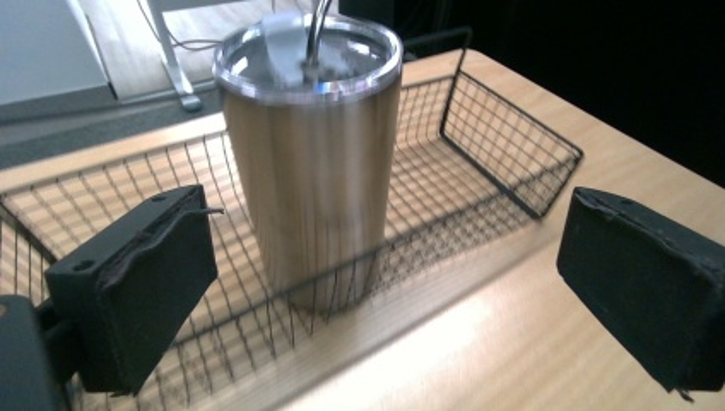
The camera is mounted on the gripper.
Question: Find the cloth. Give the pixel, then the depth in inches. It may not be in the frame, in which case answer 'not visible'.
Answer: not visible

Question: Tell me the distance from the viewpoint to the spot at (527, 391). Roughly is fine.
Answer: I'd estimate 10 in.

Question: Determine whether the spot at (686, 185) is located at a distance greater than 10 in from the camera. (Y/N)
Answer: Y

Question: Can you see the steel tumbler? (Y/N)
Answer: Y

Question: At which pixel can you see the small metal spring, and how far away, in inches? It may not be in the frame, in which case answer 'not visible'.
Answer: not visible

